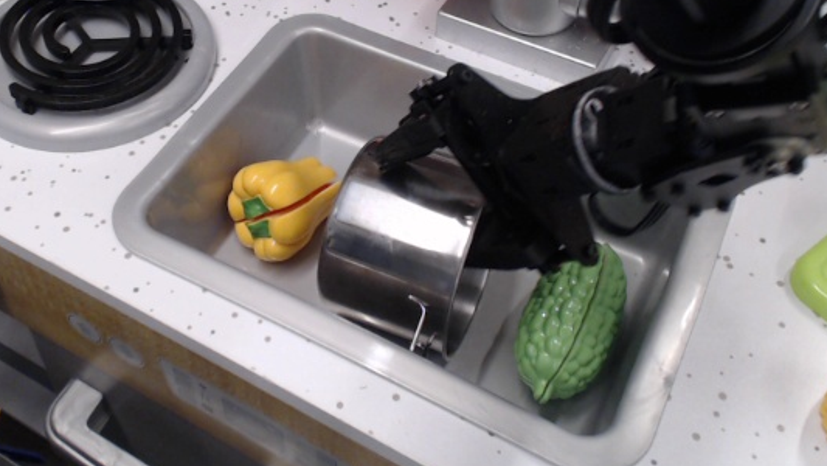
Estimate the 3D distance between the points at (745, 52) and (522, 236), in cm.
18.6
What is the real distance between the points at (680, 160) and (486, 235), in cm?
12.3
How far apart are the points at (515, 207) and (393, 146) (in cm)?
5.8
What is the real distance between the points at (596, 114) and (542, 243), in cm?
7.6
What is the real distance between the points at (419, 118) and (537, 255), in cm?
7.6
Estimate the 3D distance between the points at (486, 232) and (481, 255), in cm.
1.7
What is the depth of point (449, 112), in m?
0.386
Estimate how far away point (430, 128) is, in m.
0.385
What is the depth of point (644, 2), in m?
0.245
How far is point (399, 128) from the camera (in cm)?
39.9
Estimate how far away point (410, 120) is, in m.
0.393
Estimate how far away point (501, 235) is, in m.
0.420
